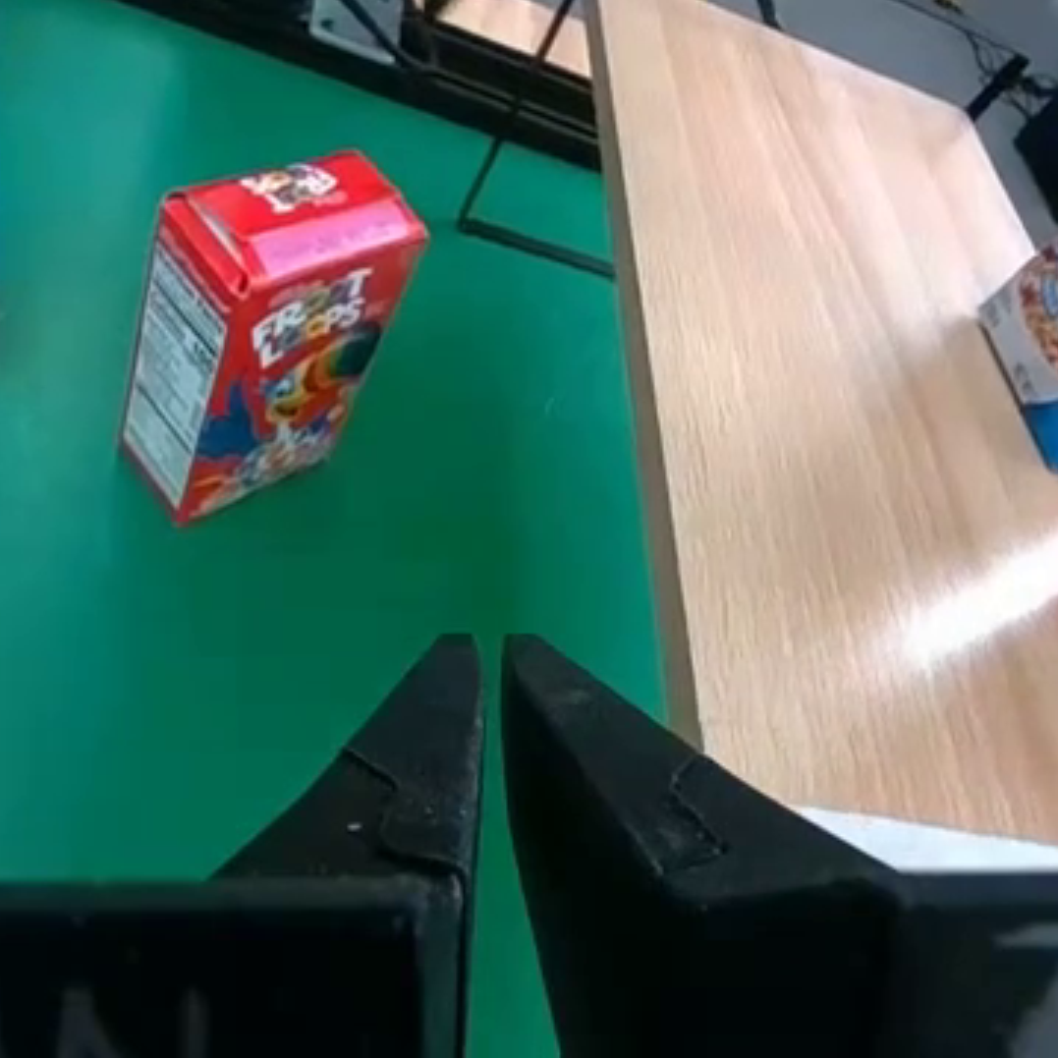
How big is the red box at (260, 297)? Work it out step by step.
Actual size ≈ 12.9 cm
Edge pixels: (168, 505), (321, 161)
Size in the image = √((321 − 168)² + (505 − 161)²) = 376 px
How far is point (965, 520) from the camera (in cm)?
27.1
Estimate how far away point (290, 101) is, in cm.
51.0
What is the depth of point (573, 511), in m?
0.423
